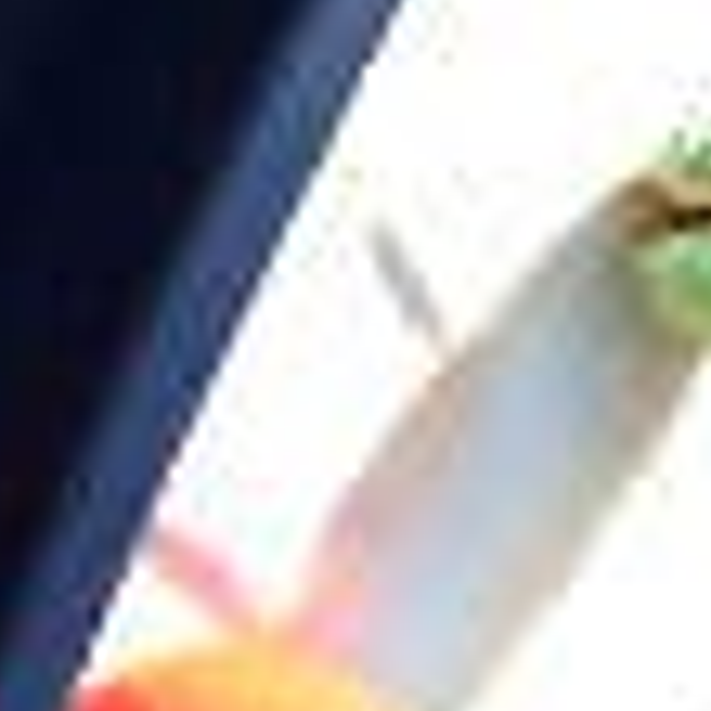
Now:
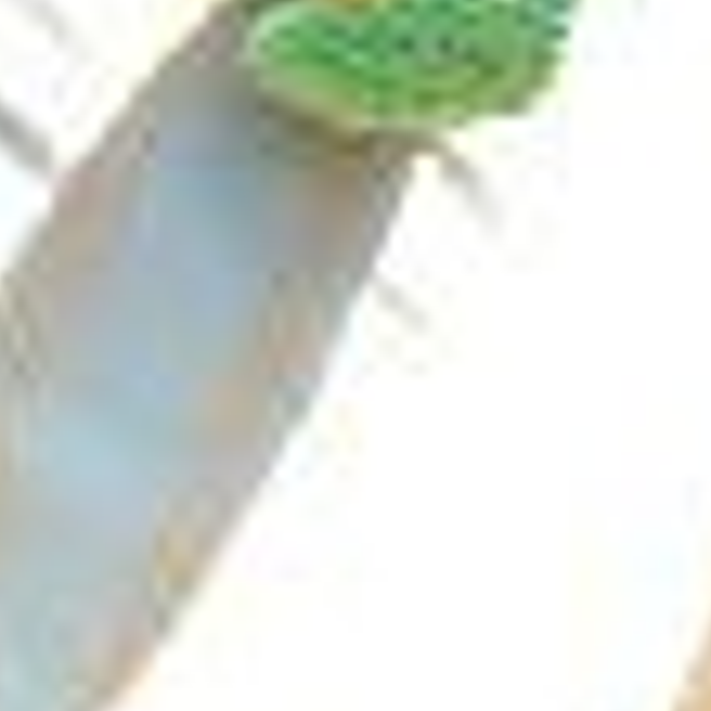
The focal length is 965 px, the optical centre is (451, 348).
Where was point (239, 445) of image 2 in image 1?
[526, 607]
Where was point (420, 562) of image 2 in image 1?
[622, 702]
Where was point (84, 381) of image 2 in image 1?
[423, 549]
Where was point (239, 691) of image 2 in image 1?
out of view
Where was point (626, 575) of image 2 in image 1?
out of view
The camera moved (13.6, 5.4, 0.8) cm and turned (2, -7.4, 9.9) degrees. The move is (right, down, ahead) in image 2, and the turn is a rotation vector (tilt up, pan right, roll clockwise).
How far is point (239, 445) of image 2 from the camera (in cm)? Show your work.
Same point in image 1: (526, 607)
Lens distortion: small
Without the rotation = (526, 607) rotated by (-2, 7.4, -9.9) degrees = (702, 621)
Shift in x = 702 - 239 = 463 px
Pixels from centre = 702 - 451 = 251 px
Depth = (focal length · move right - pixels from centre · move ahead) / shift = (965 · 13.6 - 251 · 0.8) / 463 = (13124 - 200.8) / 463 = 12923.2 / 463 = 27.9 cm
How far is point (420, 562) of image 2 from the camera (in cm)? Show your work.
Same point in image 1: (622, 702)
Lens distortion: too large to triangulate
Depth by eye ≈ 31.0 cm
